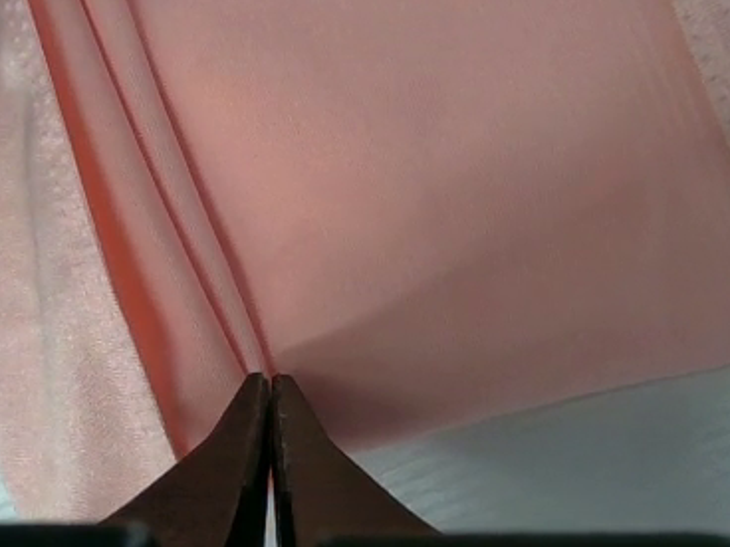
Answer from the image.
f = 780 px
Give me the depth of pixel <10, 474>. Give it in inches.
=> about 7.0 in
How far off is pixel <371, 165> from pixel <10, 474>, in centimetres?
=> about 11.7 cm
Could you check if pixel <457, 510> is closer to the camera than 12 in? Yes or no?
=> yes
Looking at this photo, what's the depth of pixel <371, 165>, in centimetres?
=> about 13.9 cm
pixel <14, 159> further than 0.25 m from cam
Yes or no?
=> no
